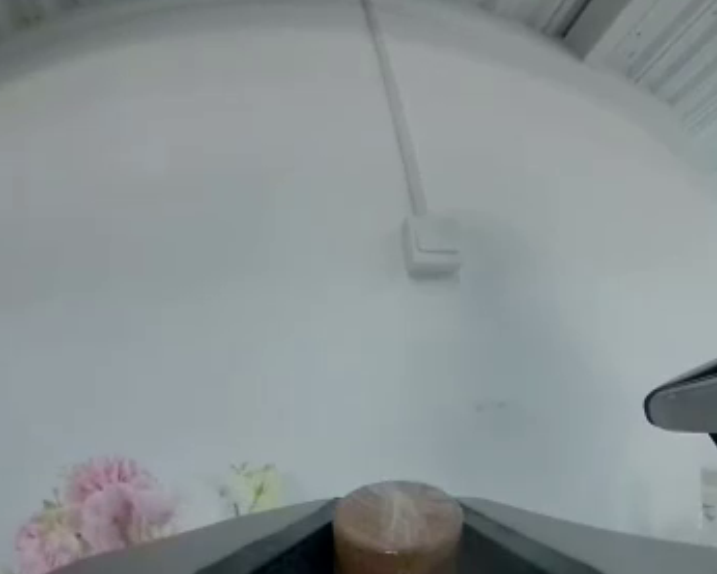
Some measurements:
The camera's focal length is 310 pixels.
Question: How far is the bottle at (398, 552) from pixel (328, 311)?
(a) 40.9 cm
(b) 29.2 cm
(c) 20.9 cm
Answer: a

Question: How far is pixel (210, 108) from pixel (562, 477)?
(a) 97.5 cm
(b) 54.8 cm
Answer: a

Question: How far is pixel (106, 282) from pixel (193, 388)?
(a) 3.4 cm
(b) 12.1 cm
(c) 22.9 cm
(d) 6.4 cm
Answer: c

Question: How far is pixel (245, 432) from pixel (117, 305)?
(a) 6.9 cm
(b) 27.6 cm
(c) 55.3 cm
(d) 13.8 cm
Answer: b

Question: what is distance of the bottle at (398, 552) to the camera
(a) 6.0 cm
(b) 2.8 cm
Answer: a

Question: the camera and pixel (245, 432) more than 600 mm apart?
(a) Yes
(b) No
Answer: b

